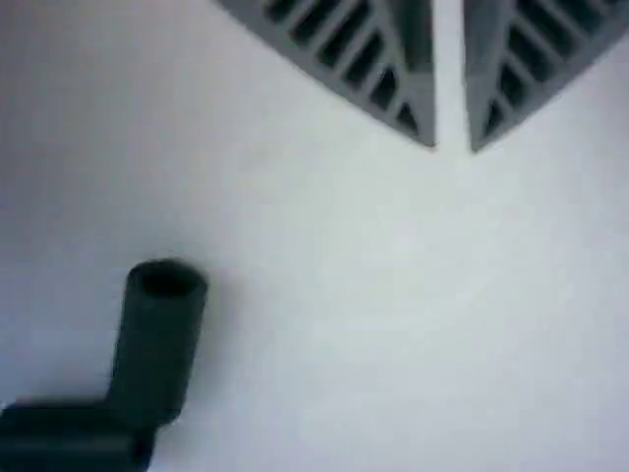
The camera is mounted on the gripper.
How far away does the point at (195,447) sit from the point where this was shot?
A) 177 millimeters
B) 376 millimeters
A)
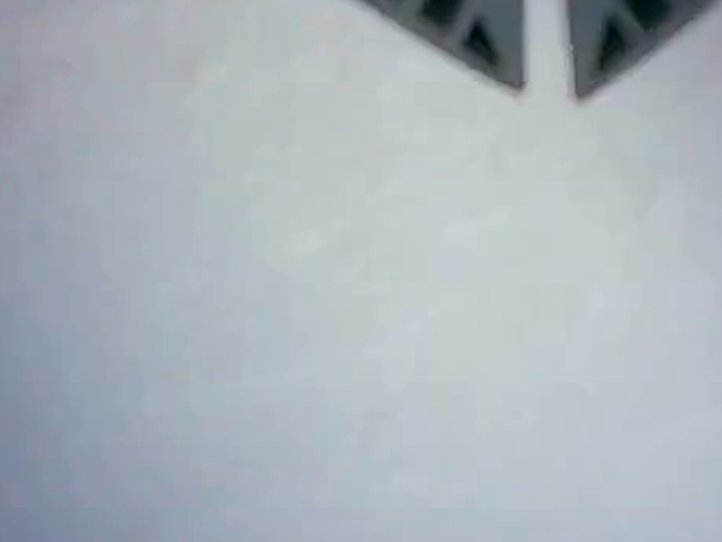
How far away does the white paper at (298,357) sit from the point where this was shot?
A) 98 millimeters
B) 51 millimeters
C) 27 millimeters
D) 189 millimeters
D)
